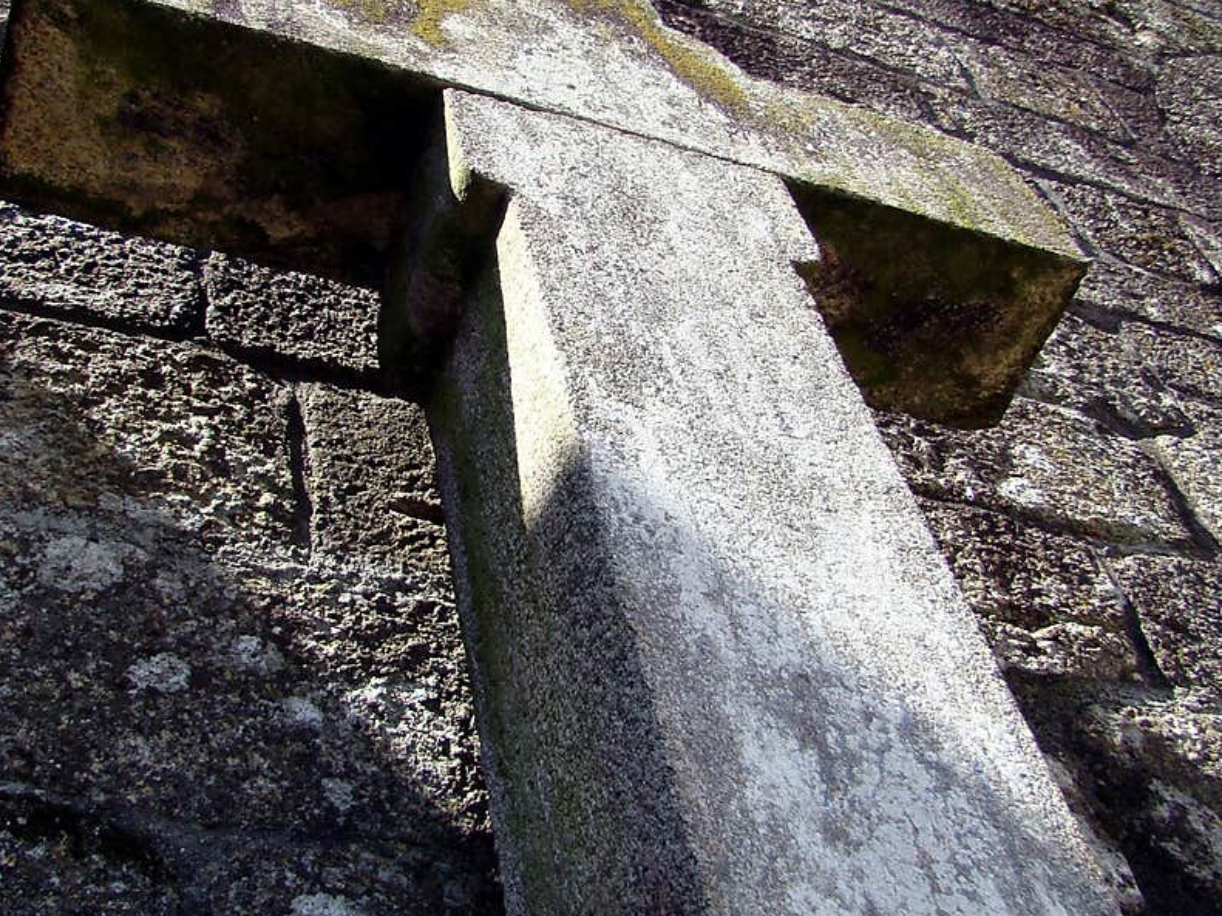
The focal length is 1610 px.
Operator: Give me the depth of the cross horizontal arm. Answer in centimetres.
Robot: 159 centimetres
